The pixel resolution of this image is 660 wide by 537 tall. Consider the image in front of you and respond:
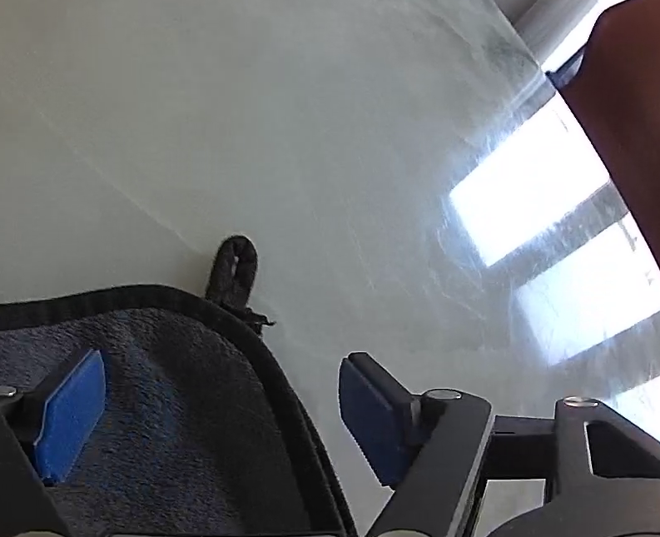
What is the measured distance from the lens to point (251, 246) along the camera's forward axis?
0.275 metres

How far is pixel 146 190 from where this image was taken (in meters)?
0.266

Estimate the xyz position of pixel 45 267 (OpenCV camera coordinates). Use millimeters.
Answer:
(-110, 1, 225)

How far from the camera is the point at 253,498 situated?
0.682 ft

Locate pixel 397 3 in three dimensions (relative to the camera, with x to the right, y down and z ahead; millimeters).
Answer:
(60, -212, 471)

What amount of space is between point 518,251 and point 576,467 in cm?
33.4

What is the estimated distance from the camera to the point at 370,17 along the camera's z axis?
1.434 ft

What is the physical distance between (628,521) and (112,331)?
0.173 metres

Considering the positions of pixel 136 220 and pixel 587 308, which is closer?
pixel 136 220

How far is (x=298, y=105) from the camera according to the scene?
0.347 m

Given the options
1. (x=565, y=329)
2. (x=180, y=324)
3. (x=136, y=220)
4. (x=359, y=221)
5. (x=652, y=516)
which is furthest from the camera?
(x=565, y=329)

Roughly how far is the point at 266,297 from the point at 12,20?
189 mm

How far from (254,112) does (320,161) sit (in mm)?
45

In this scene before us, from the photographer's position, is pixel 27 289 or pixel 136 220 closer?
pixel 27 289

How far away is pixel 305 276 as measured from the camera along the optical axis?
0.294 meters

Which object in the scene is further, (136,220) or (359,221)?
(359,221)

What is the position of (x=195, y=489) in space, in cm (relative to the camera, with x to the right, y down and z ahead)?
(-4.3, 7.6, 19.8)

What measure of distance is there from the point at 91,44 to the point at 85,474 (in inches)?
8.50

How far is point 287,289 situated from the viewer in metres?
0.285

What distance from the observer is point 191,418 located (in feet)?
0.681

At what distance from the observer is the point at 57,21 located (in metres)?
0.280

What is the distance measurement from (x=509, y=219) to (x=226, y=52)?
216 millimetres

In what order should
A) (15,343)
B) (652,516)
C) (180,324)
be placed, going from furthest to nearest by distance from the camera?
(180,324) → (15,343) → (652,516)
